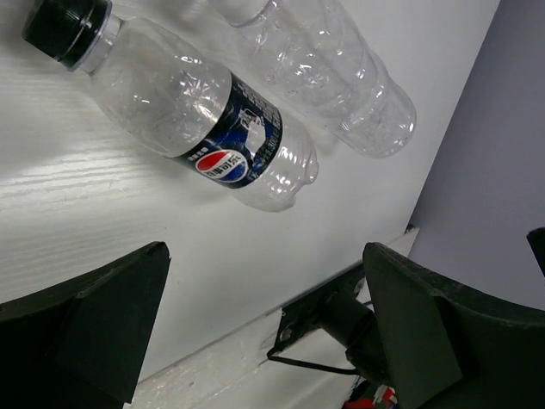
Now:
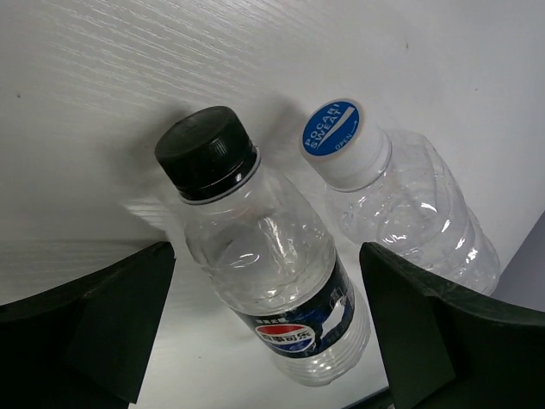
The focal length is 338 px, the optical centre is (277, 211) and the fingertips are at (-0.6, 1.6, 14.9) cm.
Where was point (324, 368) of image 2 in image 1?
[276, 191]
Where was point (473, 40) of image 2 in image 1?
out of view
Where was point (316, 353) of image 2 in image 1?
[257, 175]
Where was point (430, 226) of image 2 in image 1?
[329, 55]
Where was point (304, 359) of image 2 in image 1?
[253, 184]
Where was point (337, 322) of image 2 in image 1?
[261, 141]
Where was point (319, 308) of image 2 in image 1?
[233, 130]
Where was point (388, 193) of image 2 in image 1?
[288, 31]
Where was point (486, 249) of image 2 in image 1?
[394, 88]
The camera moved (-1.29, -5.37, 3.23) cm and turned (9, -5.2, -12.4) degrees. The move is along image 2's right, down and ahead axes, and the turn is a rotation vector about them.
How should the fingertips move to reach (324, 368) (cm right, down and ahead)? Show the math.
In image 1: (276, 191)
Lens distortion: small
Without the rotation = (276, 191) rotated by (-9, 5.2, 12.4) degrees = (305, 247)
Disparity in y = 247 - 368 = -121 px
Pixels from centre = 247 - 211 = 36 px
Depth = (focal length * move down - pixels from centre * move ahead) / disparity = (338 * (-5.37) - 36 * 3.23) / (-121) = (-1815.06 - 116.28) / (-121) = -1931.34 / (-121) = 16.0 cm
Right of the camera = (x - centre x) * depth / focal length = (324 - 277) * 16.0 / 338 = 2.2 cm
Down from the camera = (y - centre y) * depth / focal length = (368 - 211) * 16.0 / 338 = 7.4 cm
From the fingertips = (right, down, depth) - fingertips = (2.2, 7.4, 16.0) - (-0.6, 1.6, 14.9) = (2.8, 5.8, 1.1) cm
Is that point where the fingertips would close? no
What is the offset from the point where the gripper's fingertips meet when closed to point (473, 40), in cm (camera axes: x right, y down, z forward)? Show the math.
In image 1: out of view, so can't triangulate
Depth ~ 19.7 cm
Right of the camera ~ 11.6 cm
Down from the camera ~ -10.1 cm
From the fingertips = (right, down, depth) - fingertips = (11.6, -10.1, 19.7) - (-0.6, 1.6, 14.9) = (12.2, -11.7, 4.8) cm
Is that point where the fingertips would close? no
